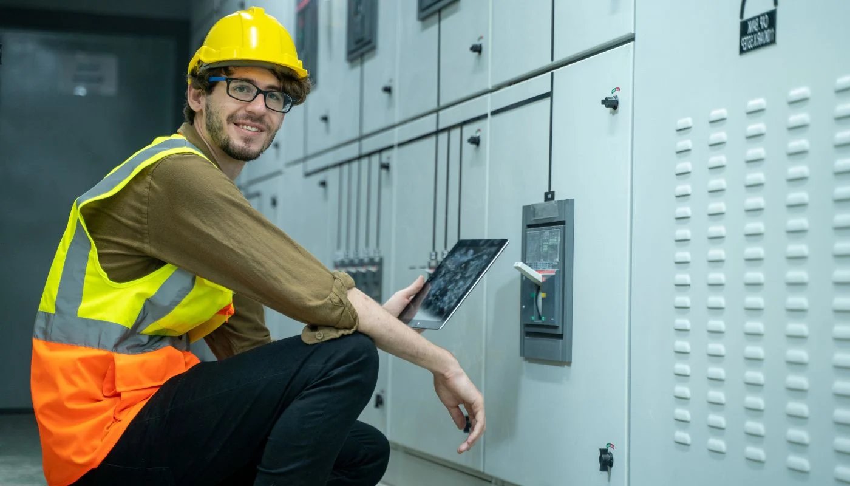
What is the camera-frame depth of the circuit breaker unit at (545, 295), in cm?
193.6
